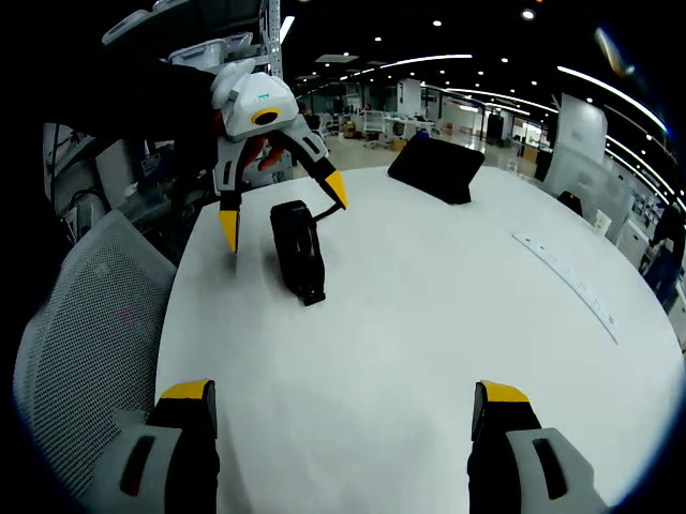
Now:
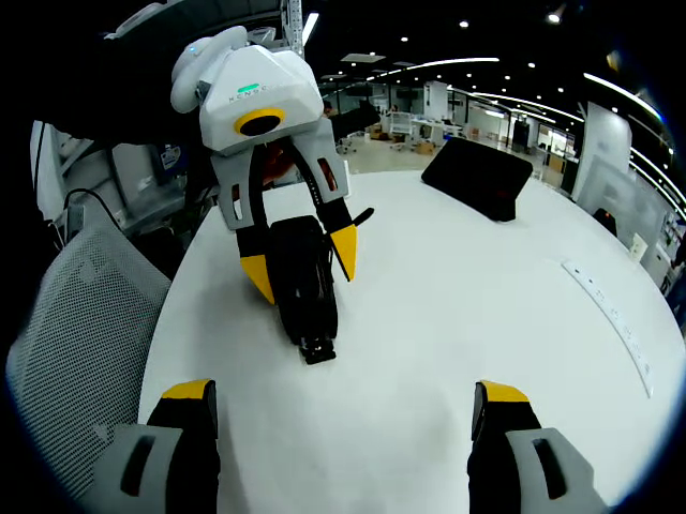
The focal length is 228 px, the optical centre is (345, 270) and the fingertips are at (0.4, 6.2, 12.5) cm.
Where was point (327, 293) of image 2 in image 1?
[317, 253]
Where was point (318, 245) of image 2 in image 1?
[306, 220]
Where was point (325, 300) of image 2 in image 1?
[315, 258]
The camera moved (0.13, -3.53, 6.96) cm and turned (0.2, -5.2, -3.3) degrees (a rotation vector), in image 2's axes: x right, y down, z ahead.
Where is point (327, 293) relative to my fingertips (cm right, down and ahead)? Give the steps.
Match in image 1: (317, 253)
Lens distortion: small
With the camera's turn undone = (317, 253) rotated by (-0.2, 5.2, 3.3) degrees = (339, 253)
Shift in y = 253 - 293 = -40 px
Pixels from centre = 253 - 270 = -17 px
Depth = (focal length · move down - pixels from centre · move ahead) / shift = (228 · (-3.53) - (-17) · 6.96) / (-40) = (-804.84 - (-118.32)) / (-40) = -686.52 / (-40) = 17.2 cm
Right of the camera = (x - centre x) · depth / focal length = (327 - 345) · 17.2 / 228 = -1.4 cm
Down from the camera = (y - centre y) · depth / focal length = (293 - 270) · 17.2 / 228 = 1.7 cm
From the fingertips = (right, down, depth) - fingertips = (-1.4, 1.7, 17.2) - (0.4, 6.2, 12.5) = (-1.8, -4.5, 4.7) cm
Between the fingers? no
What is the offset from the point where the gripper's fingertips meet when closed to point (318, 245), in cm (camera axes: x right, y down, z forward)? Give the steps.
Match in image 1: (306, 220)
Lens distortion: too large to triangulate
Estimated depth ≈ 16.8 cm
Right of the camera = (x - centre x) · depth / focal length = (318 - 345) · 16.8 / 228 = -2.0 cm
Down from the camera = (y - centre y) · depth / focal length = (245 - 270) · 16.8 / 228 = -1.8 cm
From the fingertips = (right, down, depth) - fingertips = (-2.0, -1.8, 16.8) - (0.4, 6.2, 12.5) = (-2.4, -8.0, 4.3) cm
Between the fingers? no
